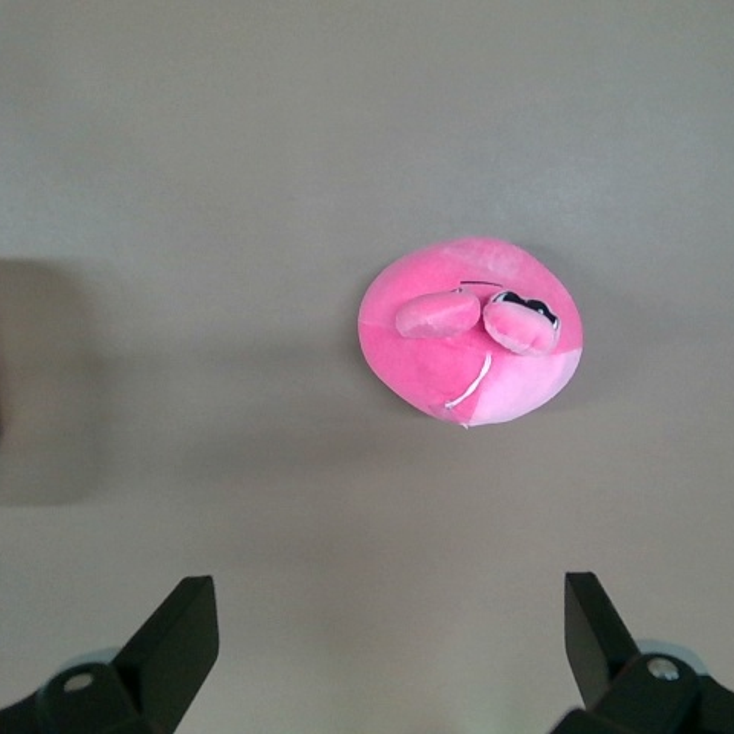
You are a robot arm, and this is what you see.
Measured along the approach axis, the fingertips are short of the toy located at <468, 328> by 25.6 cm.
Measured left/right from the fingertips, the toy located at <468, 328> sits 4.0 cm to the right.
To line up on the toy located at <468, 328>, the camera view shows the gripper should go up.
